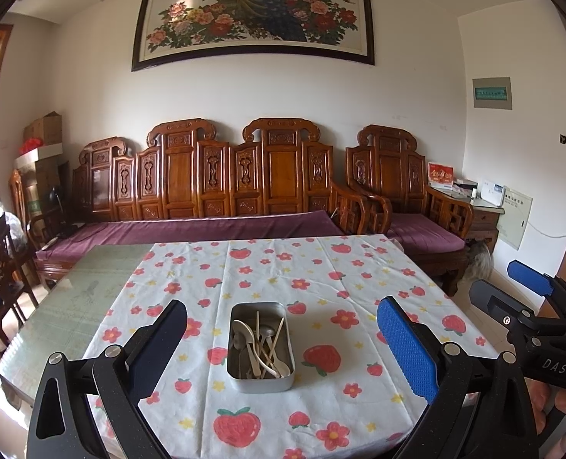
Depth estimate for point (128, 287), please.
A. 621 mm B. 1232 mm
A
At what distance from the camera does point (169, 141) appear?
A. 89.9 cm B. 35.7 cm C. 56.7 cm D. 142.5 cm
D
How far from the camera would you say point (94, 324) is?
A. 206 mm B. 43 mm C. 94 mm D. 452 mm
D
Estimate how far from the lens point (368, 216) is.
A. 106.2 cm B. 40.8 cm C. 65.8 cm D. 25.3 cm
A
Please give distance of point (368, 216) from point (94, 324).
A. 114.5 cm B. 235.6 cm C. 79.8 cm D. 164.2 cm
A
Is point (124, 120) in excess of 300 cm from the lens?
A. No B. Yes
A
